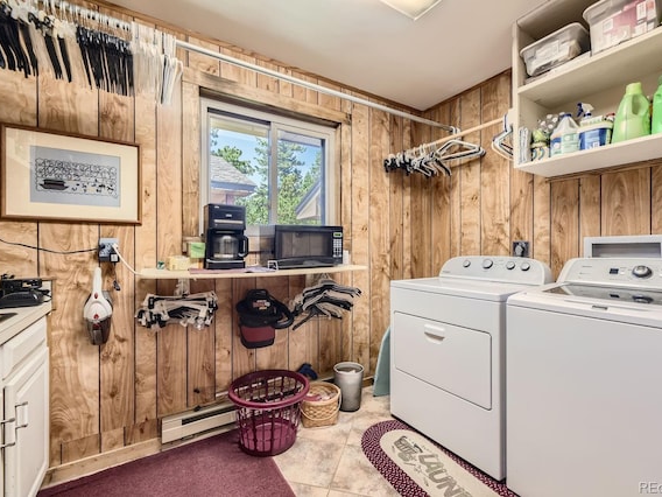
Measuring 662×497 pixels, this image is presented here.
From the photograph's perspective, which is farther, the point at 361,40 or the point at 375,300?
the point at 375,300

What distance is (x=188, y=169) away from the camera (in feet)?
6.21

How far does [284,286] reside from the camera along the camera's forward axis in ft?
7.30

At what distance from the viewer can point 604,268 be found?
5.03ft

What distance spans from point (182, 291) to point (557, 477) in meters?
1.96

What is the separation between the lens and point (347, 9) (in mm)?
1645

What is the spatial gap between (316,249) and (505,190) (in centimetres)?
143

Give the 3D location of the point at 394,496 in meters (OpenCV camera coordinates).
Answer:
(0.29, 1.13, 1.41)

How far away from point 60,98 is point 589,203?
2.91 meters

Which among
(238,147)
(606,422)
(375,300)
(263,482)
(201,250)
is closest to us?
(606,422)

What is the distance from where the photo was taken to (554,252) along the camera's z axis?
1946mm

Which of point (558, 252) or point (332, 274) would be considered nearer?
point (558, 252)

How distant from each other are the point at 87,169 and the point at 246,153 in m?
0.92

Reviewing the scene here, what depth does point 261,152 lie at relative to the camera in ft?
7.49

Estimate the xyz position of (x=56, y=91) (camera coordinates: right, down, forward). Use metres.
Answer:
(-1.35, -0.78, 1.58)

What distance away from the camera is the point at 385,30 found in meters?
1.81

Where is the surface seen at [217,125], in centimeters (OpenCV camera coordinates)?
(-77, -84, 214)

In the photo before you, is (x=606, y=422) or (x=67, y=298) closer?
(x=606, y=422)

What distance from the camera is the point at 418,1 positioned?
5.09 ft

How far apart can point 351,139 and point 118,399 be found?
228 centimetres

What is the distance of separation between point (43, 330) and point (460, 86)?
2997 mm

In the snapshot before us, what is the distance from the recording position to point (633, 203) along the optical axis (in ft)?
5.31

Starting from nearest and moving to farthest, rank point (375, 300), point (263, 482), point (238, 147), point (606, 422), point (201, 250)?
point (606, 422) → point (263, 482) → point (201, 250) → point (238, 147) → point (375, 300)
